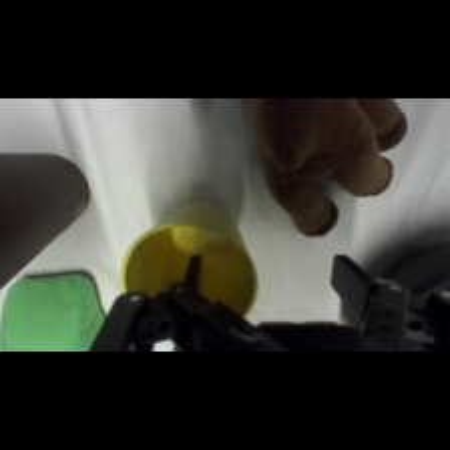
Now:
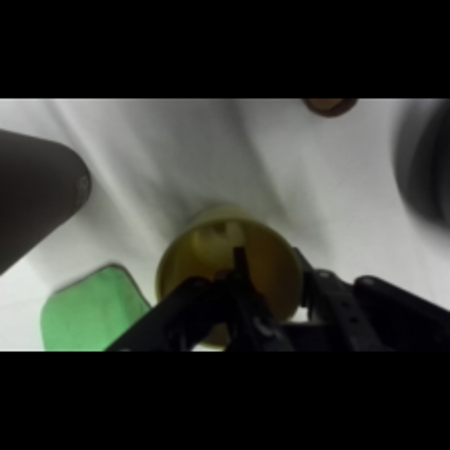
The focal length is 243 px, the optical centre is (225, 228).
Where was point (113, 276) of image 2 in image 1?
[80, 284]
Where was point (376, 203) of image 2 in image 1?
[320, 305]
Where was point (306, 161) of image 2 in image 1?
[276, 254]
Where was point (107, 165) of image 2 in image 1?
[108, 195]
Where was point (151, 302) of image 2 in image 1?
[107, 311]
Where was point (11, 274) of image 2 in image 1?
out of view
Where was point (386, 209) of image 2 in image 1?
[326, 312]
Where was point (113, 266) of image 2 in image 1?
[83, 274]
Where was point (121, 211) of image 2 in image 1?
[107, 235]
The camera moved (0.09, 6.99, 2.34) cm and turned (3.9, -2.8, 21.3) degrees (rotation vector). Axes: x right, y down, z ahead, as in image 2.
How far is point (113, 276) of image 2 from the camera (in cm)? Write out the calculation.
In image 1: (80, 284)
Lens distortion: small
Without the rotation = (80, 284) rotated by (-3.9, 2.8, -21.3) degrees = (125, 347)
Parallax in y = 347 - 276 = 71 px
Pixels from centre = 347 - 228 = 119 px
Depth = (focal length * move down - pixels from centre * move ahead) / parallax = (243 * 6.99 - 119 * 2.34) / 71 = (1698.57 - 278.46) / 71 = 1420.11 / 71 = 20.0 cm
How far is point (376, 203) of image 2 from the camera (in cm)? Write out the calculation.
In image 1: (320, 305)
Lens distortion: small
Without the rotation = (320, 305) rotated by (-3.9, 2.8, -21.3) degrees = (361, 281)
Parallax in y = 281 - 203 = 78 px
Pixels from centre = 281 - 228 = 53 px
Depth = (focal length * move down - pixels from centre * move ahead) / parallax = (243 * 6.99 - 53 * 2.34) / 78 = (1698.57 - 124.02) / 78 = 1574.55 / 78 = 20.2 cm
